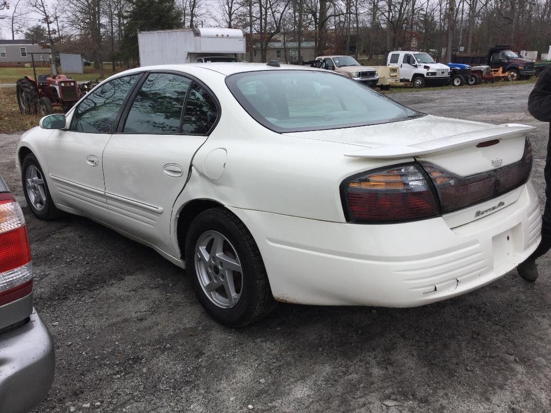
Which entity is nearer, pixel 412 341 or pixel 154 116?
pixel 412 341

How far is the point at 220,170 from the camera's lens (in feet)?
8.61

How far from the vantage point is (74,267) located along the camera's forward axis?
376 centimetres

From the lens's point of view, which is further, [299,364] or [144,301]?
[144,301]

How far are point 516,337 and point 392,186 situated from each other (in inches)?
50.8

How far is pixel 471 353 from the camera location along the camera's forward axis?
254 centimetres

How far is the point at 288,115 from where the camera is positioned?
286cm

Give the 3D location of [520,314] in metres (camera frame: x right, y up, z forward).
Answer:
(1.49, -0.66, 2.90)

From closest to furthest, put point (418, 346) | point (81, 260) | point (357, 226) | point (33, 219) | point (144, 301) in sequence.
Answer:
1. point (357, 226)
2. point (418, 346)
3. point (144, 301)
4. point (81, 260)
5. point (33, 219)

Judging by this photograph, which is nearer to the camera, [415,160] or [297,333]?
[415,160]

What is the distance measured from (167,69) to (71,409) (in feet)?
7.32

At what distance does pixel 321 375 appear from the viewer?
2.40 meters

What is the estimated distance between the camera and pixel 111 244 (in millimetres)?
4230

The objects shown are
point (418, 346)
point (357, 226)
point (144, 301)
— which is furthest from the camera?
point (144, 301)

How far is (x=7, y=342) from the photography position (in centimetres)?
160

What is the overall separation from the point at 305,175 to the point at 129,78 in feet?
6.82

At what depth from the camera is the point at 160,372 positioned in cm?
246

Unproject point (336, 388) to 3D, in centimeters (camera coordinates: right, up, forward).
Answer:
(29, -88, 230)

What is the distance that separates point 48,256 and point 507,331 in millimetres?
3445

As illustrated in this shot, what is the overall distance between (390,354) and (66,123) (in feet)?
10.5

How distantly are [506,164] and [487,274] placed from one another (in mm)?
626

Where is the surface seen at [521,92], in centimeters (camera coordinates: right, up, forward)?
(1011, 469, 1970)

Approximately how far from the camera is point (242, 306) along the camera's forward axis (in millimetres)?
2658
